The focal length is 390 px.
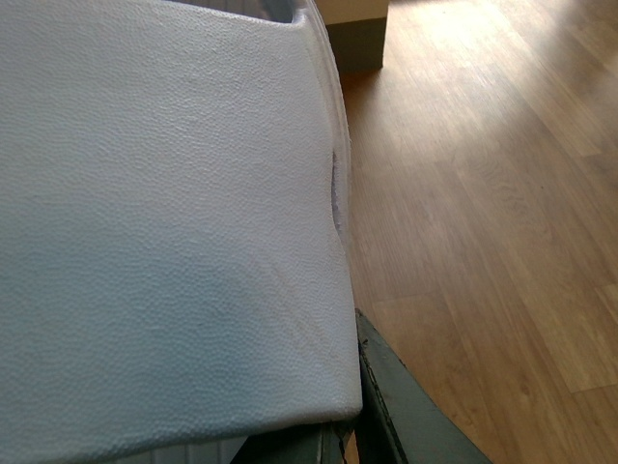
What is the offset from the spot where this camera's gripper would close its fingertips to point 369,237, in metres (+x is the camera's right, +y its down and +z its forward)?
(0.088, -0.022, 0.519)

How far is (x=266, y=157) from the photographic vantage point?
71mm

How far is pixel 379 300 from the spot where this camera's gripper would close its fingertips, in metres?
0.468

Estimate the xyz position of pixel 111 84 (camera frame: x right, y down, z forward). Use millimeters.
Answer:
(-33, -26, 64)

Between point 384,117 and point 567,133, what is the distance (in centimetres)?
35.3

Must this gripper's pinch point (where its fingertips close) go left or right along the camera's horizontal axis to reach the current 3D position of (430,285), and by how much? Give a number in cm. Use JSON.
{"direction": "right", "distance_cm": 16.9}

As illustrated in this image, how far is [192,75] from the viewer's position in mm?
68

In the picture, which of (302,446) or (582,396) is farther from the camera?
(582,396)

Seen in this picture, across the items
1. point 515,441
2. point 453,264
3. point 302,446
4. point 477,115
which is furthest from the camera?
point 477,115

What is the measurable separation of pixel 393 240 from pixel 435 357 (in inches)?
7.52

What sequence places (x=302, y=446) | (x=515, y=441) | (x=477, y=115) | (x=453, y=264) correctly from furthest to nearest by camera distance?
(x=477, y=115) > (x=453, y=264) > (x=515, y=441) > (x=302, y=446)

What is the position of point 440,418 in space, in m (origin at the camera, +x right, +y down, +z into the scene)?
(0.022, 0.030, 0.064)

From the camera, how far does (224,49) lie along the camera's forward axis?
0.072 m

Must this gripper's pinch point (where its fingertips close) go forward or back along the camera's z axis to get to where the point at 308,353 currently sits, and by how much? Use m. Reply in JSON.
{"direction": "back", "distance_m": 0.035}

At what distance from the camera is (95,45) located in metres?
0.065

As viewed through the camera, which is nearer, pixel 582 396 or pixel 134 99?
pixel 134 99

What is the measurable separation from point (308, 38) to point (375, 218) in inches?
22.24

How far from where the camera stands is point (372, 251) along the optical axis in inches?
23.72

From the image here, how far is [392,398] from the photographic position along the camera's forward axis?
0.217ft

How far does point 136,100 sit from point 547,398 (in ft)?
1.832

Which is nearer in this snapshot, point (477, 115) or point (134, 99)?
point (134, 99)

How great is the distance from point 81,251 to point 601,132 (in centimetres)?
93.1

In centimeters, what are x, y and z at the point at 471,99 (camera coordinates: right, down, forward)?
(34.3, -29.1, 80.8)

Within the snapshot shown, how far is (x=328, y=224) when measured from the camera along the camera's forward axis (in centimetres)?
7.7

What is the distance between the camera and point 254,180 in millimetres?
68

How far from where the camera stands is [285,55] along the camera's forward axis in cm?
8.0

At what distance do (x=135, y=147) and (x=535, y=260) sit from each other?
63.7cm
